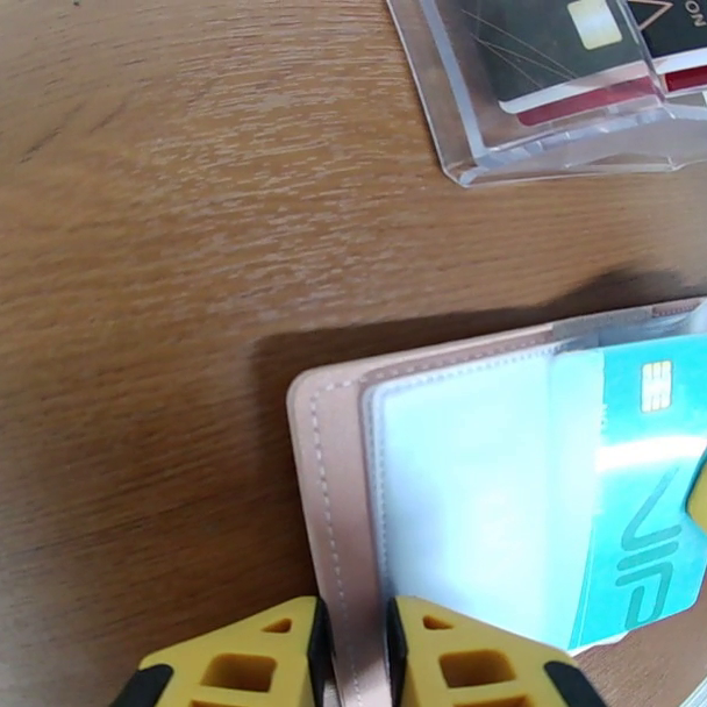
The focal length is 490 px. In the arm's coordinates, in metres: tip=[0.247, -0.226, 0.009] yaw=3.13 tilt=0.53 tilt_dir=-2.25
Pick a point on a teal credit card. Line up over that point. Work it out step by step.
Teal credit card: pixel (658, 401)
Spot straight below the gripper: (374, 607)
Gap right in the image ≈ 0.058 m
Gap up in the image ≈ 0.041 m
Image right, in the arm's axes = (cos(yaw), sin(yaw)) = (cos(3.13), sin(3.13)) = (-1.000, 0.012)
Image up, in the arm's axes = (-sin(yaw), cos(yaw)) = (-0.012, -1.000)
Move = gap right × image right + gap up × image up = 0.058 × (-1.000, 0.012) + 0.041 × (-0.012, -1.000) = (-0.058, -0.040) m
New position = tip + move = (0.247, -0.226) + (-0.058, -0.040) = (0.189, -0.266) m
Distance to move = √((-0.058)² + (-0.040)²) = 0.070 m
Lined up to begin with (within 0.02 m)? 0.070 ≥ 0.02, so no
